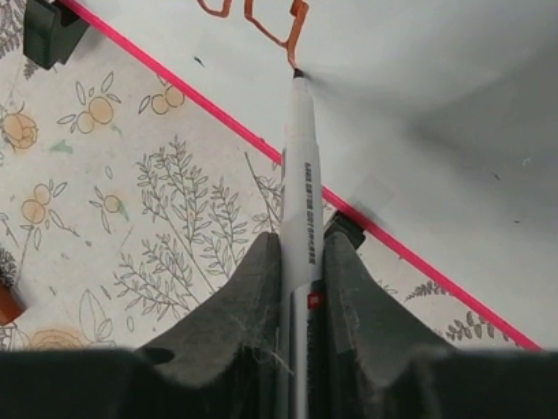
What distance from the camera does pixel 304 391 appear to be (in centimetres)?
10.0

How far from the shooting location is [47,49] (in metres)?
0.238

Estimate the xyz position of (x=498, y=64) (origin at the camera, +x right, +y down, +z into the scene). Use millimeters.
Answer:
(51, -34, 133)

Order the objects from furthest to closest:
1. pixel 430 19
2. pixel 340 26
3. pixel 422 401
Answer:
pixel 340 26 → pixel 430 19 → pixel 422 401

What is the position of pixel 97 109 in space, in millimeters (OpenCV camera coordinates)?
(-82, -46, 271)

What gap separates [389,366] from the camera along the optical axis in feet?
0.233

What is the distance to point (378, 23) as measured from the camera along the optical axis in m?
0.146

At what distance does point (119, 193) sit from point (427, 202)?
0.147 meters

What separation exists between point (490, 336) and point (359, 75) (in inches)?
5.34

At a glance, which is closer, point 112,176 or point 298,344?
point 298,344

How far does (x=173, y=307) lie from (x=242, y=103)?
0.361 ft

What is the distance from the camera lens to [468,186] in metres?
0.173

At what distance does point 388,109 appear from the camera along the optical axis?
0.168 meters

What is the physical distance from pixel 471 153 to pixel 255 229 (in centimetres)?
12.1

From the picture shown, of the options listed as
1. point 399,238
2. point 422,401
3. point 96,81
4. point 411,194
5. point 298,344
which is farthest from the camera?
point 96,81

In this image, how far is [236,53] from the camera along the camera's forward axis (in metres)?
0.194

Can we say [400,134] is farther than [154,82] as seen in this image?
No

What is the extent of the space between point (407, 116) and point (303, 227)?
0.055 meters

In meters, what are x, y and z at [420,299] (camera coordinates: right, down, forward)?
(0.060, 0.038, 0.248)

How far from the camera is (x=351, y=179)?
21.0 cm

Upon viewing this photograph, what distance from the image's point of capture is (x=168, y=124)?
0.263 meters

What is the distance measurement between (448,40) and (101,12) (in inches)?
5.81

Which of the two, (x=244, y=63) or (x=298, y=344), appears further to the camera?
(x=244, y=63)
